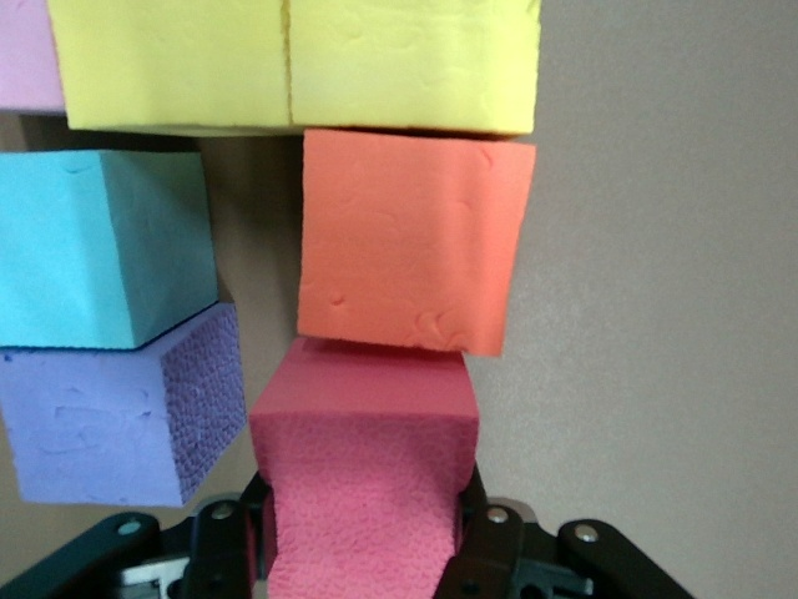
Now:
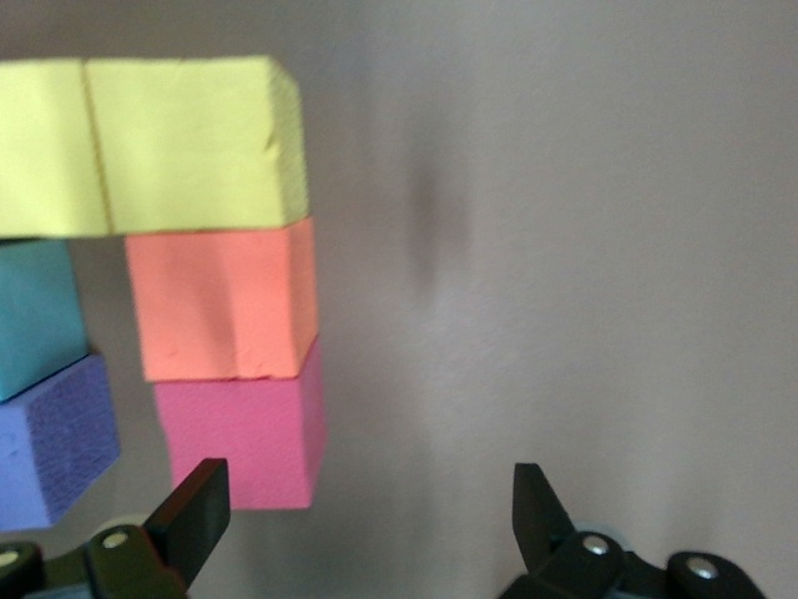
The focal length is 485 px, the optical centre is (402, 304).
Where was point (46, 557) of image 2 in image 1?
[163, 527]
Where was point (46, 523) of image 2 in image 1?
[179, 502]
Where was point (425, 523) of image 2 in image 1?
hidden
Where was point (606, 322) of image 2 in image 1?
out of view
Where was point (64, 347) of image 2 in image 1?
[196, 289]
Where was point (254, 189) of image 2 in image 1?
[500, 65]
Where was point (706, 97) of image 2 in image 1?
out of view
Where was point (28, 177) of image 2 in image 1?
[187, 42]
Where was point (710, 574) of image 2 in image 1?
on the gripper
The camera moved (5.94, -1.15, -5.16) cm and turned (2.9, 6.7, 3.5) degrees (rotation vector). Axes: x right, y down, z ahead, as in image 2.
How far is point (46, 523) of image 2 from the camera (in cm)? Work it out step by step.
Same point in image 1: (179, 502)
Lens distortion: small
Without the rotation = (179, 502) rotated by (-2.9, -6.7, -3.5) degrees = (114, 561)
Disparity in x = 114 - 46 = 68 px
Pixels from centre = 114 - 402 = -288 px
Depth = (focal length * move right - pixels from centre * move ahead) / disparity = (485 * 5.94 - (-288) * (-5.16)) / 68 = (2880.9 - 1486.08) / 68 = 1394.82 / 68 = 20.5 cm
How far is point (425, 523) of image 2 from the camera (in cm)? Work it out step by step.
Same point in image 1: hidden, so can't triangulate
Depth ≈ 27.6 cm
